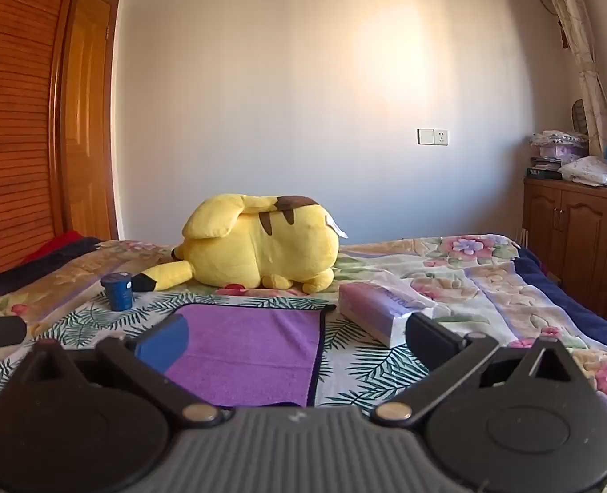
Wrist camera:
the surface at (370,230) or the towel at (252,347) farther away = The surface at (370,230).
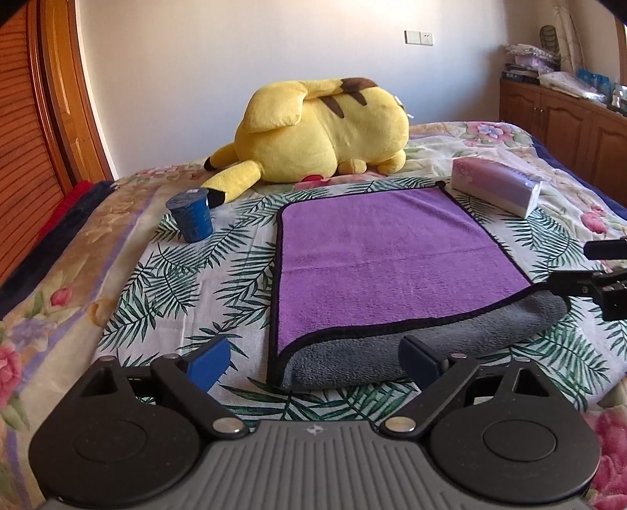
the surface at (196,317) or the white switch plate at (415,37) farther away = The white switch plate at (415,37).
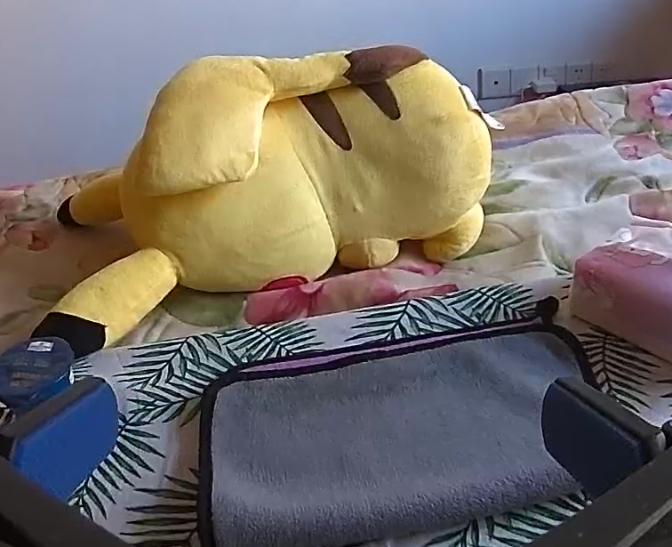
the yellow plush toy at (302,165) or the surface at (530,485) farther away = The yellow plush toy at (302,165).
